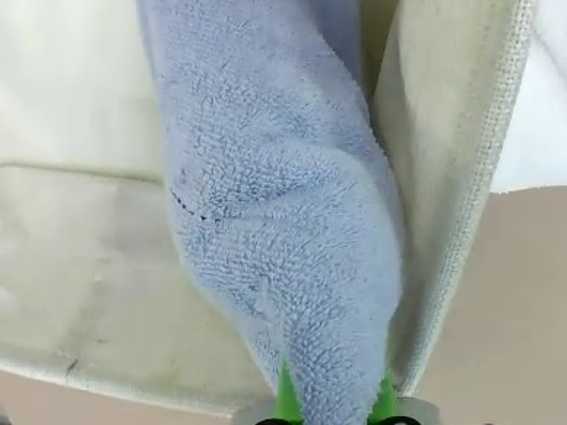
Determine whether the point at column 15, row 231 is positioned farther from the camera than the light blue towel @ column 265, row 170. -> Yes
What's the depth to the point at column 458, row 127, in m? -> The camera is 0.130 m from the point at column 458, row 127.
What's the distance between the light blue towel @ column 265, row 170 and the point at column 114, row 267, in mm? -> 137 mm or so.
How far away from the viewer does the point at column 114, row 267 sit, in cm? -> Its depth is about 24.7 cm.
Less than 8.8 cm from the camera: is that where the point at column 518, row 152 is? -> No
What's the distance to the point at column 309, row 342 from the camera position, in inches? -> Looks like 4.8 in.
